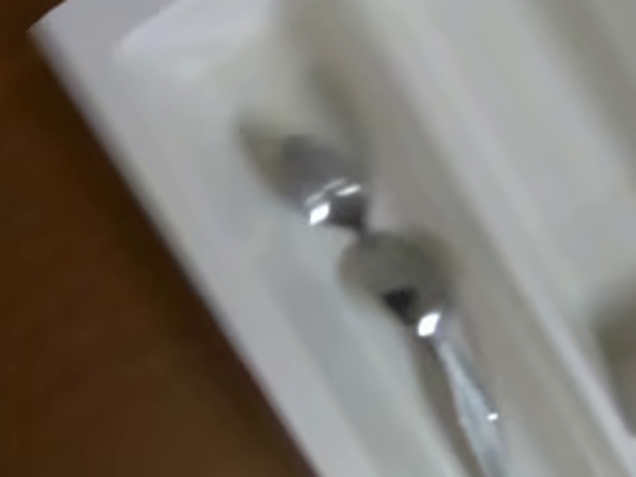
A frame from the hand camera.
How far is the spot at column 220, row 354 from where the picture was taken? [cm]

It's roughly 33.3 centimetres from the lens.

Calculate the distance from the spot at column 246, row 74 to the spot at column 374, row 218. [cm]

Roughly 7.2 centimetres in a straight line.

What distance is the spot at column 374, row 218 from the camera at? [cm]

Approximately 31.2 centimetres.

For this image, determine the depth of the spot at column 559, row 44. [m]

0.290 metres.

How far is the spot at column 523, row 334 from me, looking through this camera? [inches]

I'd say 11.8 inches.

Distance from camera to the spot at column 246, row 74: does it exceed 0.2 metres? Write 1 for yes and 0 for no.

1

